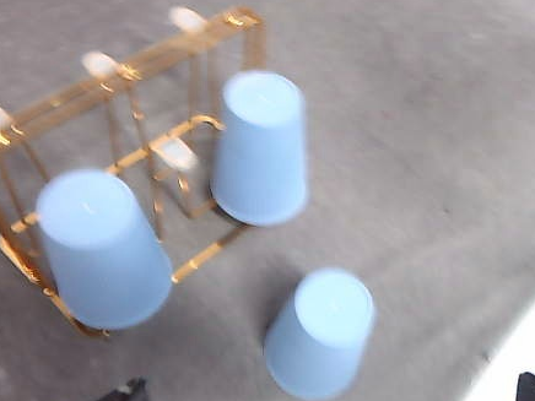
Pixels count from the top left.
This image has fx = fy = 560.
my fingertips and the free cup: how far apart? Roughly is fine.

241 mm

Give the horizontal offset in the image from the fingertips to the rack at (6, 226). Roughly is fine.

left by 227 mm

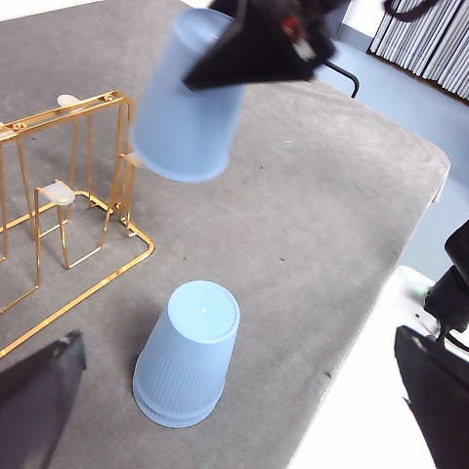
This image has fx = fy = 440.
my fingertips and the lifted cup at (184, 99): how far apart? Roughly is fine.

223 mm

Give the horizontal offset in the image from the fingertips to the stand at (59, 193). Roughly is fine.

left by 147 mm

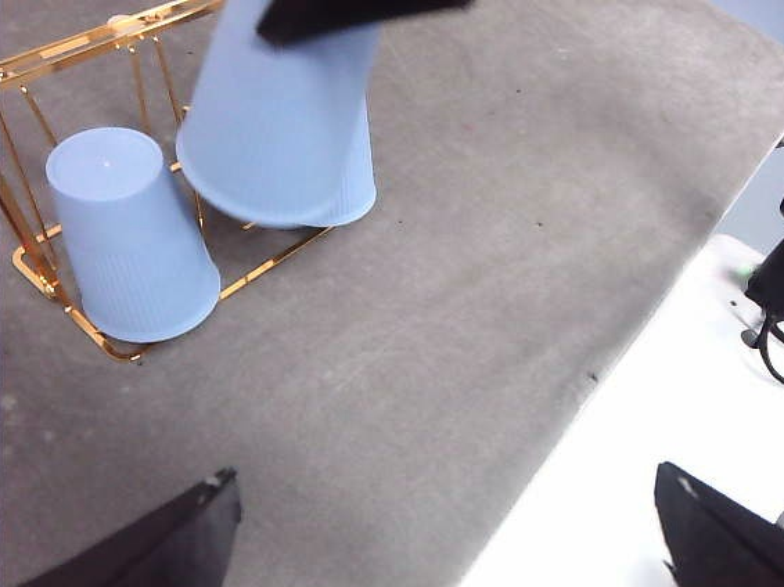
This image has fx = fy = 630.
my fingertips and the held cup at (274, 116): how far apart? Roughly is fine.

282 mm

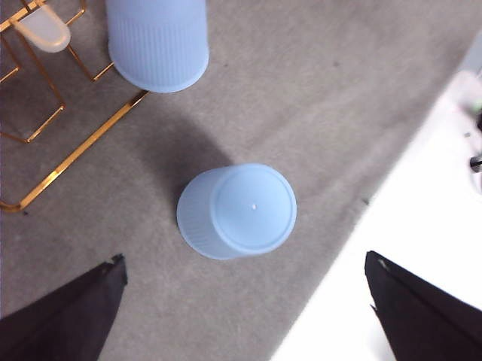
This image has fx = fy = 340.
my fingertips and the stacked cups: how far apart? Roughly is fine.

88 mm

